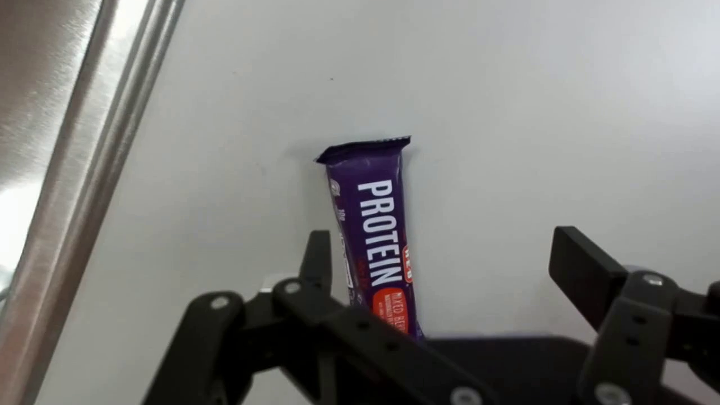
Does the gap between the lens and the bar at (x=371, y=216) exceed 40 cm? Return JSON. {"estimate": false}
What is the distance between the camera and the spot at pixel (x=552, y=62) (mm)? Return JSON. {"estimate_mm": 209}
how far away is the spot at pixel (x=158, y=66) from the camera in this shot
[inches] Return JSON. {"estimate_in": 8.1}
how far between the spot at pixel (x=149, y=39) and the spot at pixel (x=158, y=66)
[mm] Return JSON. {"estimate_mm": 13}
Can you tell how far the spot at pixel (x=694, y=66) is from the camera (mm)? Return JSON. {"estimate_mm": 211}
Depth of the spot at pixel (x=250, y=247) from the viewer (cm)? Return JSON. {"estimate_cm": 23.6}
